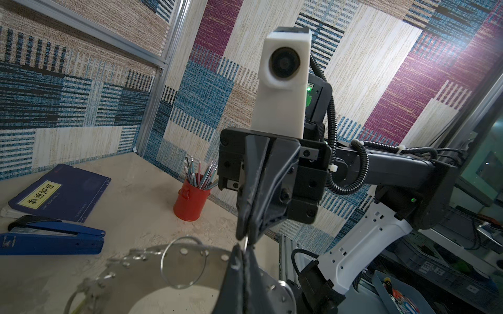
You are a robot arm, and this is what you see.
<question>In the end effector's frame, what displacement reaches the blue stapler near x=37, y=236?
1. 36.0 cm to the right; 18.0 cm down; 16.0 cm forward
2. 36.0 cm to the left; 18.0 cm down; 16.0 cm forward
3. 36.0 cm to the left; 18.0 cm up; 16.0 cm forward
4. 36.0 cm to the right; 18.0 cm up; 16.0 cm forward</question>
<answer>2. 36.0 cm to the left; 18.0 cm down; 16.0 cm forward</answer>
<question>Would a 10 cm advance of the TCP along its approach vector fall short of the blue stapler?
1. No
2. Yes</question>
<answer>2. Yes</answer>
